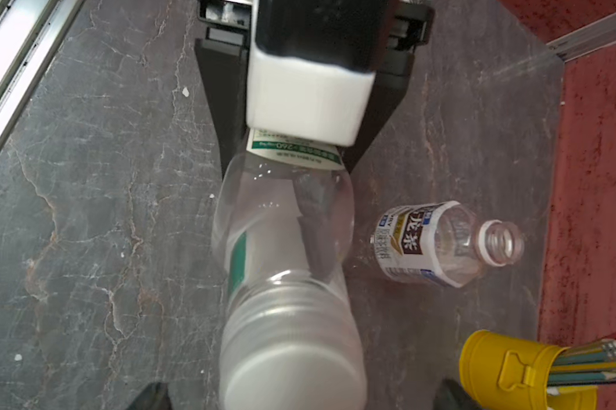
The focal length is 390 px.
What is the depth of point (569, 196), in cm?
66.7
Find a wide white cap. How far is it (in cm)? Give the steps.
Location: (291, 351)
Endpoints: (220, 367), (363, 367)
Apparent span = 363 − 220 = 143 px
Physical span ≈ 3.7 cm
Distance from the camera = focal length × physical span ÷ apparent span = 390 × 3.7 ÷ 143 = 10.1 cm
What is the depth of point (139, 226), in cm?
36.1
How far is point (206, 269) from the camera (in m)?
0.383
